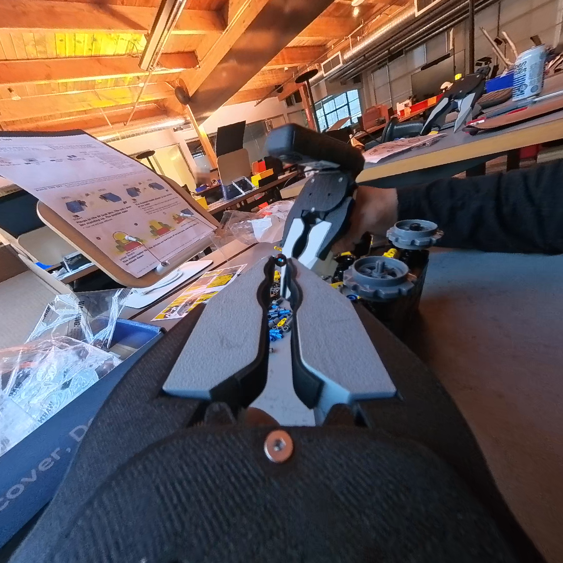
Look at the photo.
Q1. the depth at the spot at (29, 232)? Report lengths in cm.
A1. 125.0 cm

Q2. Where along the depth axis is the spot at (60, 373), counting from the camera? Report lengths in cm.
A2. 27.1 cm

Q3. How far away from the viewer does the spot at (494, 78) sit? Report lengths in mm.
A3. 1678 mm

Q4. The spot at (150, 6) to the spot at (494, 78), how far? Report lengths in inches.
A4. 180.3 in

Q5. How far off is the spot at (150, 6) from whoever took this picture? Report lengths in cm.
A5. 340.3 cm

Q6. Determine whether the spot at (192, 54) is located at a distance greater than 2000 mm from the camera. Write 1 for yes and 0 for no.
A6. 1

